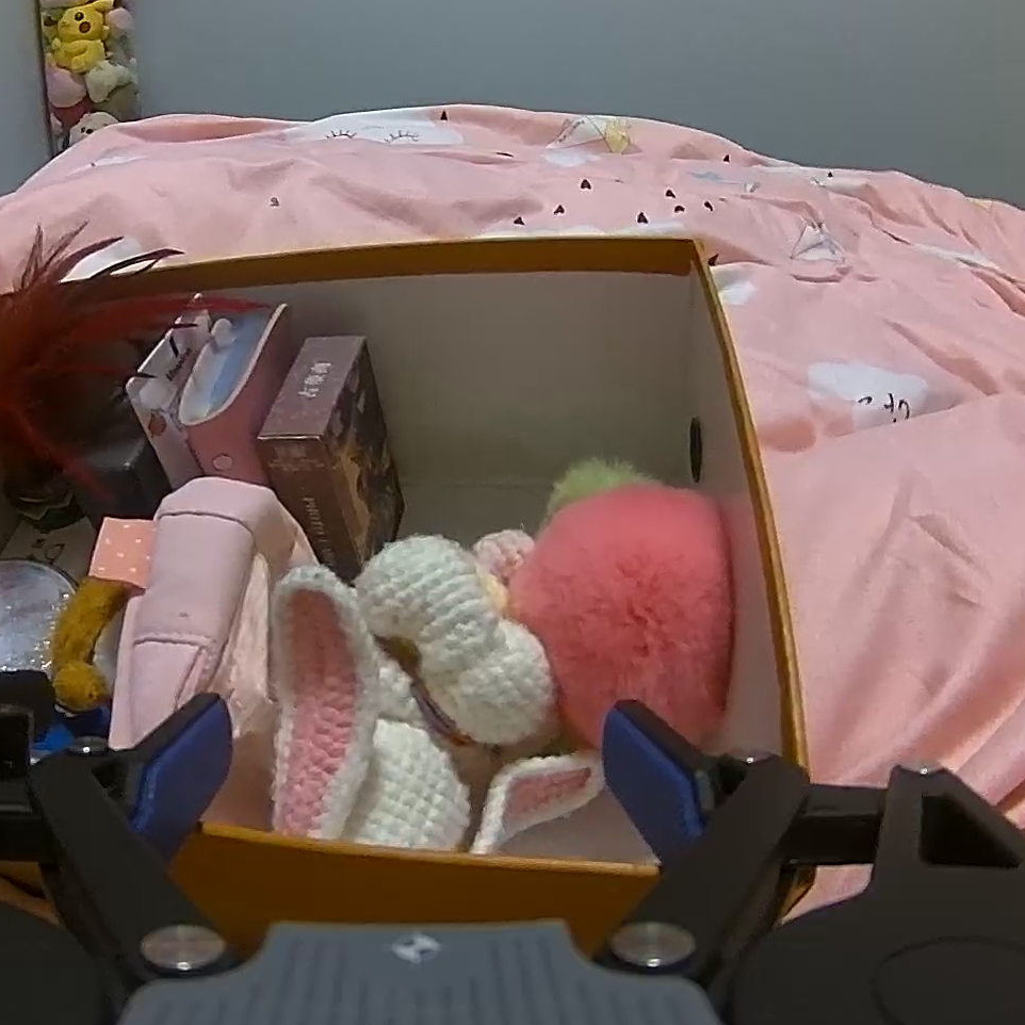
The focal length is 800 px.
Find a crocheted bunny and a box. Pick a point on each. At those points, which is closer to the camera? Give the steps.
Crocheted bunny: pixel (419, 701), depth ≈ 21.9 cm
Box: pixel (324, 441), depth ≈ 26.2 cm
Depths: 21.9 < 26.2
Closer: crocheted bunny
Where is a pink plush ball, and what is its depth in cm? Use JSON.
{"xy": [625, 596], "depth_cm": 20.7}
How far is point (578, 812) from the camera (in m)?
0.223
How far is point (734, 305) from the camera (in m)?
0.572
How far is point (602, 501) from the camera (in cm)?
23.4
